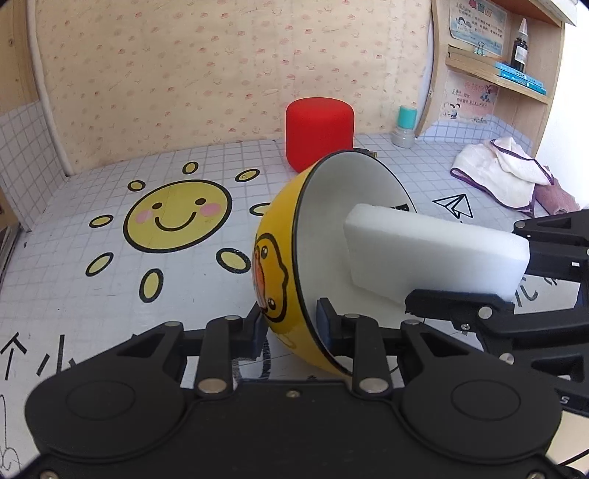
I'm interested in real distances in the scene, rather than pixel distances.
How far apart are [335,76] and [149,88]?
0.847 feet

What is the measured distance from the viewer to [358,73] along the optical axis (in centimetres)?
33.4

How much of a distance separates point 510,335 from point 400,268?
6.6 centimetres

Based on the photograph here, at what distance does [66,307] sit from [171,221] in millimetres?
135

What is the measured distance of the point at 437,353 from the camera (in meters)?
0.07

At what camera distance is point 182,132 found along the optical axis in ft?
1.16

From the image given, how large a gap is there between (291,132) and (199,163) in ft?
0.44

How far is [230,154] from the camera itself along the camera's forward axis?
35.3cm

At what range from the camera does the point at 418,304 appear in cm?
12.9

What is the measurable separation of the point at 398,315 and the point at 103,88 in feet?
1.40

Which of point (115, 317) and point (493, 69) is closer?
point (115, 317)

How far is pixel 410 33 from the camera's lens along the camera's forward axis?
0.29 metres

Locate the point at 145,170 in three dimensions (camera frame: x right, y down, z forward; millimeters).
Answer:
(-201, -98, 328)

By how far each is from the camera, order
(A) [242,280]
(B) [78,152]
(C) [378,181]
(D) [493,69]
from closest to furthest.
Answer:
(C) [378,181]
(A) [242,280]
(D) [493,69]
(B) [78,152]

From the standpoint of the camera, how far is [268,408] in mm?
53

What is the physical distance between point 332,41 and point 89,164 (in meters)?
0.41

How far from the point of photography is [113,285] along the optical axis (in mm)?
192

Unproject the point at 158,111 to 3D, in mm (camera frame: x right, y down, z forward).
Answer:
(-188, -182, 320)

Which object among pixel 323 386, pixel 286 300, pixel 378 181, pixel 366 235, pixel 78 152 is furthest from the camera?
pixel 78 152

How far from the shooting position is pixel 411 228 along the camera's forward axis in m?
0.12

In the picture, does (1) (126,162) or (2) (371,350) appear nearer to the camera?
(2) (371,350)

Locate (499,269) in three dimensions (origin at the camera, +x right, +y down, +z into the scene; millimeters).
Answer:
(93, 13, 97)

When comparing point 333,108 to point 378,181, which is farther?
point 333,108
